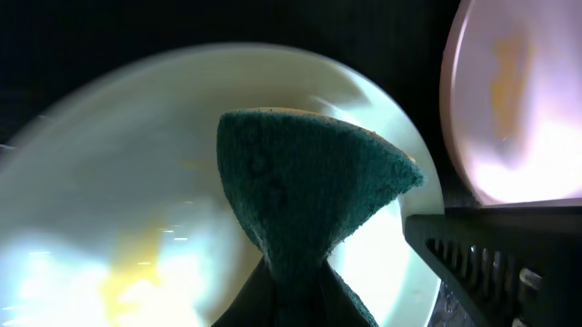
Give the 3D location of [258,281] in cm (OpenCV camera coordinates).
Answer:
(-0.8, 2.9, 7.2)

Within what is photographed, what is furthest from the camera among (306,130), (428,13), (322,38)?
(428,13)

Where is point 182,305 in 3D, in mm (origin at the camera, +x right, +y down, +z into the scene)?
(-41, 53, 109)

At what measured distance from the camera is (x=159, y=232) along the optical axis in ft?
0.340

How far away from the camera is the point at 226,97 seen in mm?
101

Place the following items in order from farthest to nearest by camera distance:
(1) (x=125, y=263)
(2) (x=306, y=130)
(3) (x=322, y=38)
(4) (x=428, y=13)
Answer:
(4) (x=428, y=13) → (3) (x=322, y=38) → (1) (x=125, y=263) → (2) (x=306, y=130)

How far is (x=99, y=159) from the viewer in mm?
93

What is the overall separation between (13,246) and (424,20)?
18.6 cm

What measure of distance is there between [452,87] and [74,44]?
0.514ft

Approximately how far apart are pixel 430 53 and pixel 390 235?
0.312ft

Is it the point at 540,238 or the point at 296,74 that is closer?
the point at 540,238

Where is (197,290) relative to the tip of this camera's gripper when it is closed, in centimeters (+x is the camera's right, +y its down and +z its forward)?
(-3.5, 1.3, 1.4)

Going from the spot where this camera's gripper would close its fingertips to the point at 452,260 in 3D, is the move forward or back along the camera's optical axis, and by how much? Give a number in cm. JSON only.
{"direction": "forward", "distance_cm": 2.9}

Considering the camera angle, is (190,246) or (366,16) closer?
(190,246)

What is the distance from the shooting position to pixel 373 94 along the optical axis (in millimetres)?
118

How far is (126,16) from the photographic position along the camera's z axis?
0.315ft

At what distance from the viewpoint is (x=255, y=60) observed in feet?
0.320

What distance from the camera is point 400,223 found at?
151 millimetres

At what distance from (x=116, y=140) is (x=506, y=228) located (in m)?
0.126

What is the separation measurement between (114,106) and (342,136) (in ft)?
0.226

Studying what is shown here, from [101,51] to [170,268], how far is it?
77mm

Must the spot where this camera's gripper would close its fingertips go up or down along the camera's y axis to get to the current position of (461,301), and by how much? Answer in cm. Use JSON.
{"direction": "down", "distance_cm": 2.1}

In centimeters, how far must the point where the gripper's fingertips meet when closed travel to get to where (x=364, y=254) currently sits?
6.5

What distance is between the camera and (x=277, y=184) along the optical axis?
75mm

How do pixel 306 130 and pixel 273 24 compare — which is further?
pixel 273 24

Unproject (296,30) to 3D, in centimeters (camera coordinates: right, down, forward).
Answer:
(0.1, -5.4, 12.0)

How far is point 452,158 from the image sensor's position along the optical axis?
0.521 ft
